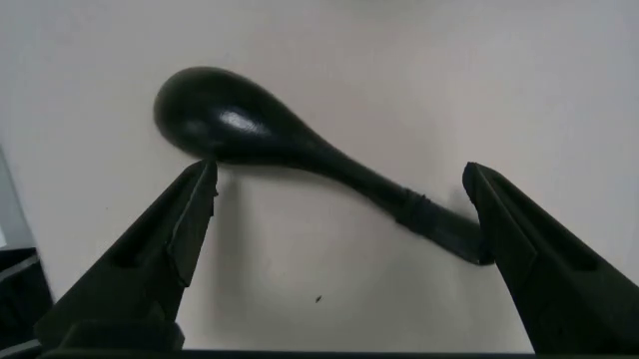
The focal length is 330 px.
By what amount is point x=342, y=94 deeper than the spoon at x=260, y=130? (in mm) approx. 32 millimetres
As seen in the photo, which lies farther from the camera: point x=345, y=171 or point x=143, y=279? point x=345, y=171
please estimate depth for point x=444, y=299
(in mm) approx. 163 millimetres
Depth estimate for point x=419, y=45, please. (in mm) approx. 182 millimetres
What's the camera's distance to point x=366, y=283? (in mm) approx. 160 millimetres
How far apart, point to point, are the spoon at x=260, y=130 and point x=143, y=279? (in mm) approx. 84 millimetres
